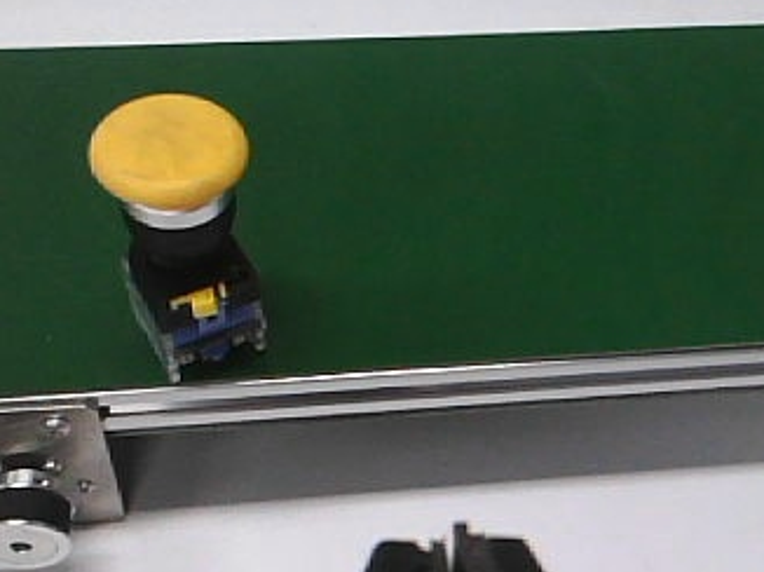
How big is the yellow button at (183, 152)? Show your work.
Real size ≈ 3.7 cm
Endpoints: (90, 152), (247, 152)
Size in the image = 247 - 90 = 157 px
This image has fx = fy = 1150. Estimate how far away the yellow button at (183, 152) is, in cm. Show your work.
Distance = focal length × real size / size in the image = 1150 × 3.7 / 157 = 27.1 cm
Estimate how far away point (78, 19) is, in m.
0.525
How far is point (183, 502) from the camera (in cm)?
38.6
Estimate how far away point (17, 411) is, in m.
0.324
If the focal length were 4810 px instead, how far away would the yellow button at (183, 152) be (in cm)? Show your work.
Distance = focal length × real size / size in the image = 4810 × 3.7 / 157 = 113.4 cm
